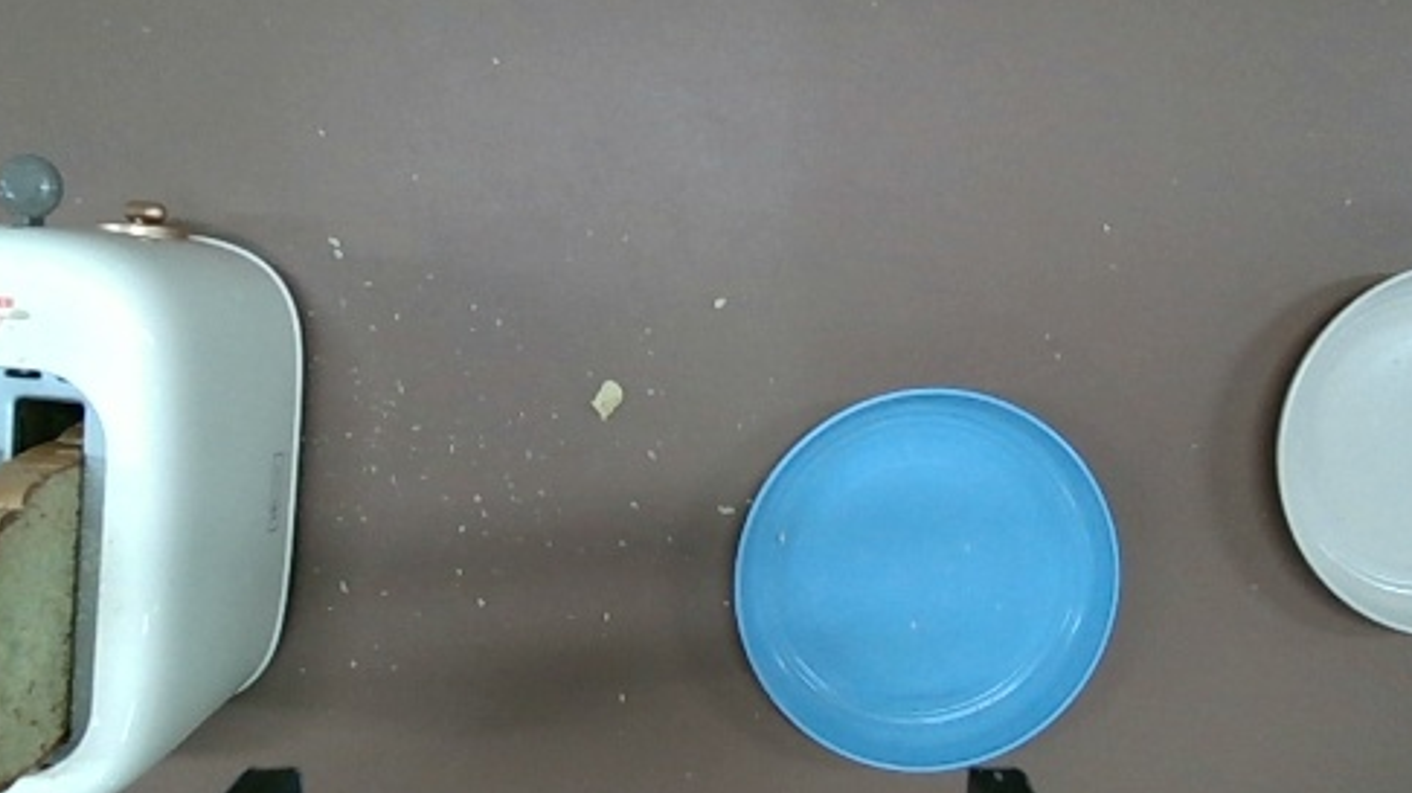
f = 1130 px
Operator: Of the two upright gridlines in a rule-of-thirds overlay, which one, left or right, is closer to the toaster? Format: JSON
Robot: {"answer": "left"}
Operator: Measuring x from the photo's centre, increasing to the right, is the toaster's horizontal error positive or negative? Format: JSON
Robot: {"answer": "negative"}
